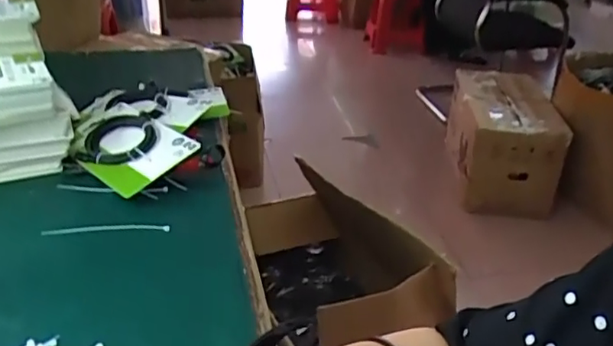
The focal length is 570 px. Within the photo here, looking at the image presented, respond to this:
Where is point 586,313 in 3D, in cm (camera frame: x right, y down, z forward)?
(12.9, 6.5, 26.3)

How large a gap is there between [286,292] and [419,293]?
41.4 centimetres

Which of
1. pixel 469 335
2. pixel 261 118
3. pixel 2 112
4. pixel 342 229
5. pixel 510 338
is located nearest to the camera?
pixel 510 338

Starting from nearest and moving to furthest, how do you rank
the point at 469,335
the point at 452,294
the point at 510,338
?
the point at 510,338
the point at 469,335
the point at 452,294

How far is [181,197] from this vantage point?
604 mm

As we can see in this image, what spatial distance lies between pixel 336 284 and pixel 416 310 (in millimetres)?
361

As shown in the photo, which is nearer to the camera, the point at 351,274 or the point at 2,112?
the point at 2,112

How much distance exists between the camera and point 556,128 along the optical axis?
197.1 centimetres

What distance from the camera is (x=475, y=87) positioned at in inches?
94.33

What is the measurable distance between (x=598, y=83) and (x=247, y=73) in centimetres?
136.2

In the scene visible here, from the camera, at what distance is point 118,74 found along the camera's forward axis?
99.3 cm

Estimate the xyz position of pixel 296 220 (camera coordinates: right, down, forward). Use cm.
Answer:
(-2.6, 12.7, 154.5)

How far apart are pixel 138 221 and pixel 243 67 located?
1.379 meters

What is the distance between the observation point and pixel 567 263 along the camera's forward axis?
204.6 centimetres

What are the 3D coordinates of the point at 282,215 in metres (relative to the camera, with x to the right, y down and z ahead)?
(-0.064, 0.113, 1.524)

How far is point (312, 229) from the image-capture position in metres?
1.569

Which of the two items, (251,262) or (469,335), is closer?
(469,335)

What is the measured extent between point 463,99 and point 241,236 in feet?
6.285

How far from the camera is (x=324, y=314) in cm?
96.0

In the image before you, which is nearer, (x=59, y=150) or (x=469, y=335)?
(x=469, y=335)

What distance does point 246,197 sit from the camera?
80.59 inches

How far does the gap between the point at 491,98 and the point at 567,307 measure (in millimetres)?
2086

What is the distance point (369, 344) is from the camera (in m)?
0.342
